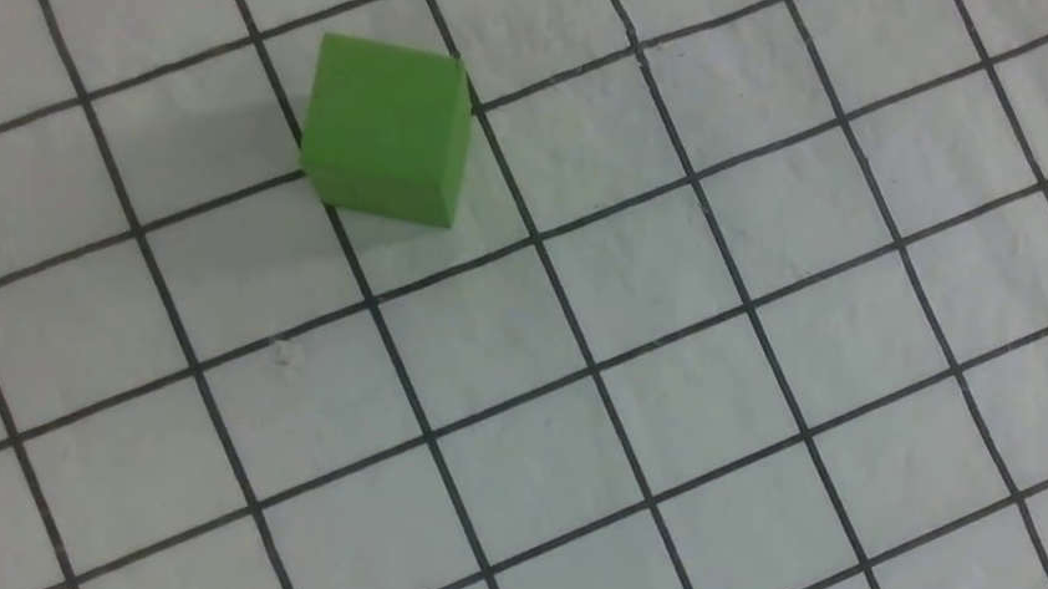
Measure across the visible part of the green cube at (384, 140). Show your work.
Physical size ≈ 4.5 cm
Opposite edges: (370, 215), (403, 46)
Size in pixels = √((403 − 370)² + (215 − 46)²) = 172 px
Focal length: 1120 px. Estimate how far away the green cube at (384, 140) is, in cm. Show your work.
Distance from the camera = focal length × physical size ÷ size in pixels = 1120 × 4.5 ÷ 172 = 29.3 cm
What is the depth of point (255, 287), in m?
0.303
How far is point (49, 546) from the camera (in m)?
0.289
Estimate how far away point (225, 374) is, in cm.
30.0
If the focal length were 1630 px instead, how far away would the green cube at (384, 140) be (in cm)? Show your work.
Distance from the camera = focal length × physical size ÷ size in pixels = 1630 × 4.5 ÷ 172 = 42.6 cm
